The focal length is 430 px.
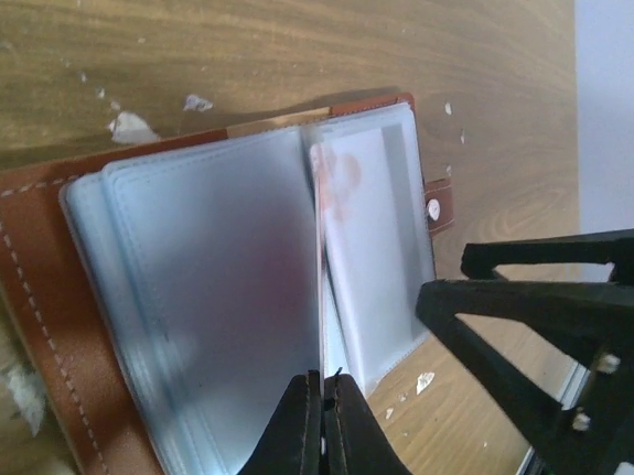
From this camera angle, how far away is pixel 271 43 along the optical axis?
5.17 inches

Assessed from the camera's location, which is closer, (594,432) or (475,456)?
(594,432)

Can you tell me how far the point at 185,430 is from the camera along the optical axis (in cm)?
9.8

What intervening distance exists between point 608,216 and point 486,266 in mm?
423

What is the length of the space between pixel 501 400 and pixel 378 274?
0.06 metres

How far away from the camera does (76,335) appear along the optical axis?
8.5 cm

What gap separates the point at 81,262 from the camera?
0.09 meters

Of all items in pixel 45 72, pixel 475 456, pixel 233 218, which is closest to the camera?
pixel 45 72

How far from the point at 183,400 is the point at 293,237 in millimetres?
52

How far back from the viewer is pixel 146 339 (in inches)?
3.60

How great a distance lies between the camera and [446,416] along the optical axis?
0.23m

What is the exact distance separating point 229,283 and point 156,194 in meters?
0.03

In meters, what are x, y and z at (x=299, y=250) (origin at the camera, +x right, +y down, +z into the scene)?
(-0.005, 0.004, 0.126)

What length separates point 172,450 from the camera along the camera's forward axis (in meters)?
0.10

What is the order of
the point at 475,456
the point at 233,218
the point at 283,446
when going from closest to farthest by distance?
the point at 283,446, the point at 233,218, the point at 475,456

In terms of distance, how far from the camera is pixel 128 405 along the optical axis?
3.64 inches

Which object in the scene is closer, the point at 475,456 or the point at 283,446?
the point at 283,446

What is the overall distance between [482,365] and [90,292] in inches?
4.92

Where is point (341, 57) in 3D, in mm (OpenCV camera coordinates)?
(9, -65, 157)

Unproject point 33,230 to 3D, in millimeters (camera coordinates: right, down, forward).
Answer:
(-52, -1, 80)

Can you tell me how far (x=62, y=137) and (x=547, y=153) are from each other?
39.2 centimetres

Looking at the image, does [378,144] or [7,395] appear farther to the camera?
[378,144]

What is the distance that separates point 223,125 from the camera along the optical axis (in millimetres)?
118
